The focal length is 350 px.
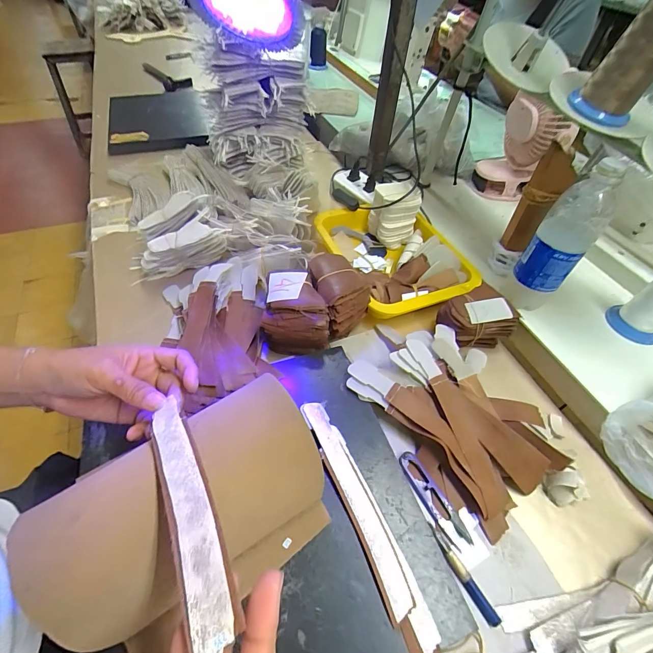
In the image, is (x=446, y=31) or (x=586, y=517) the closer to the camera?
(x=586, y=517)

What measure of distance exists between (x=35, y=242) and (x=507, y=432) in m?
2.021

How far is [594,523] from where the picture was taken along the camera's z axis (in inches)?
14.12

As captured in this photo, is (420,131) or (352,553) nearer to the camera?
(352,553)

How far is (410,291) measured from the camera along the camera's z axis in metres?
0.517

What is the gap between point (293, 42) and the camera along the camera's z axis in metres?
0.299

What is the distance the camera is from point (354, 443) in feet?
1.213

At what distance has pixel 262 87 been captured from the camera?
627 millimetres

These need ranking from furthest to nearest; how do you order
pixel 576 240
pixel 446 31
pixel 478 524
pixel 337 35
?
pixel 337 35, pixel 446 31, pixel 576 240, pixel 478 524

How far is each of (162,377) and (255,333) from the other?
5.95 inches

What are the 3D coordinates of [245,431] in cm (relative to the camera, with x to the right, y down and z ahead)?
(-5.8, 7.5, 24.8)

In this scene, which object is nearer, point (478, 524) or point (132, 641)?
point (132, 641)

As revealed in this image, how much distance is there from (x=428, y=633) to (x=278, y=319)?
0.324 meters

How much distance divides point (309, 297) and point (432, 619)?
0.326m

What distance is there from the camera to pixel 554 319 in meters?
0.496

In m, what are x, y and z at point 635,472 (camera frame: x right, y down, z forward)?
(0.333, 0.158, 0.372)

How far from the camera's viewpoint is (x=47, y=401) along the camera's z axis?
0.969 ft

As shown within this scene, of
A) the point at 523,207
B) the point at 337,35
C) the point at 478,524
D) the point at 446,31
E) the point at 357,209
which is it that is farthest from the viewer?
the point at 337,35

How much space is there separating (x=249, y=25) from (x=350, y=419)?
0.377m

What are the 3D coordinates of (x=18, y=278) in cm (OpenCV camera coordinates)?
(-134.6, -21.0, 150.9)

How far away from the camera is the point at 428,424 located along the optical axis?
0.377 meters

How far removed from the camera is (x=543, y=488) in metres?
0.375

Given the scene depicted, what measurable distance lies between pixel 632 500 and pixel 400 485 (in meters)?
0.260
